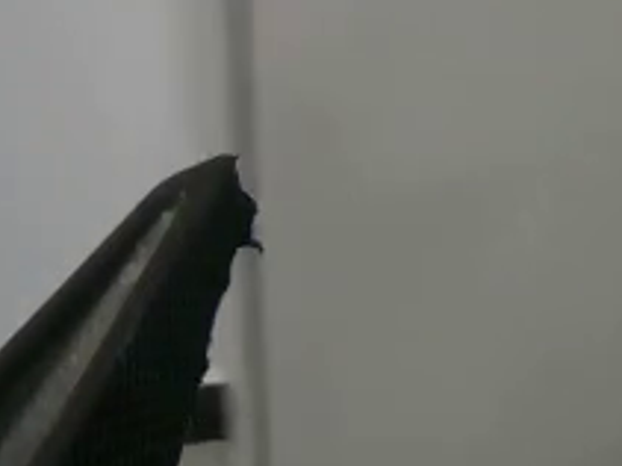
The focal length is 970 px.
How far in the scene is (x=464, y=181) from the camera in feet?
1.466

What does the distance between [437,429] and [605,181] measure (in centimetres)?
18.0

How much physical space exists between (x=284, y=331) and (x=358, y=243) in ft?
0.193

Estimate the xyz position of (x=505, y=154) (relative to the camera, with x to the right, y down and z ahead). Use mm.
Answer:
(91, -37, 443)

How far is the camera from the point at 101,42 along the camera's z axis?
649 millimetres

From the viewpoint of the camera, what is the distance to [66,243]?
2.386 ft

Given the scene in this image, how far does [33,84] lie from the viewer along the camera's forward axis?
659mm

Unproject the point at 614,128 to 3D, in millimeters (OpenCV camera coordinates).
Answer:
(146, -51, 447)

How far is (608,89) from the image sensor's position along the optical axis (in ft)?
1.419

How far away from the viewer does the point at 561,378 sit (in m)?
0.550

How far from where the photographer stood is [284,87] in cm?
39.8

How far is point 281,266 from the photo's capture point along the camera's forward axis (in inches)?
17.82

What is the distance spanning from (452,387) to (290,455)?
0.094 metres

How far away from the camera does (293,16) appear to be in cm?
38.1

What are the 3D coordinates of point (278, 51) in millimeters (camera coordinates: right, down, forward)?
(-12, -72, 389)

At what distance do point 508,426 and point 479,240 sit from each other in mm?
150

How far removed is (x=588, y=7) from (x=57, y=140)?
1.304ft

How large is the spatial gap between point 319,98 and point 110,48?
28.5 centimetres
